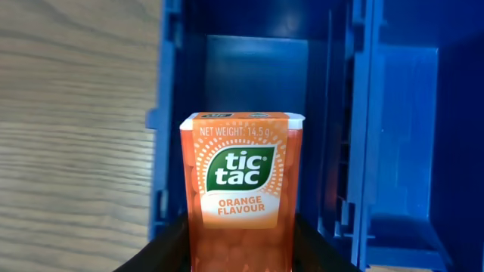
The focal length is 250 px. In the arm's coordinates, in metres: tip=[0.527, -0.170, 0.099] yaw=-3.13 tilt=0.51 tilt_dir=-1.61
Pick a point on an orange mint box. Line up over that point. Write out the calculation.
Orange mint box: at (242, 188)
Going straight down, the gripper lands at: (238, 226)
Error right in the image: about 0.000 m
Error up in the image: about 0.018 m
Image right, in the arm's axes = (cos(yaw), sin(yaw)) = (cos(-3.13), sin(-3.13)) = (-1.000, -0.012)
Image up, in the arm's axes = (-sin(yaw), cos(yaw)) = (0.012, -1.000)
Move = error right * image right + error up * image up = 0.000 * (-1.000, -0.012) + 0.018 * (0.012, -1.000) = (0.000, -0.018) m
Goal = tip + move = (0.527, -0.170) + (0.000, -0.018) = (0.527, -0.188) m
Length of the move = sqrt(0.000^2 + (-0.018)^2) = 0.018 m
Lined up already (within 0.02 m)? 0.018 < 0.02, so yes
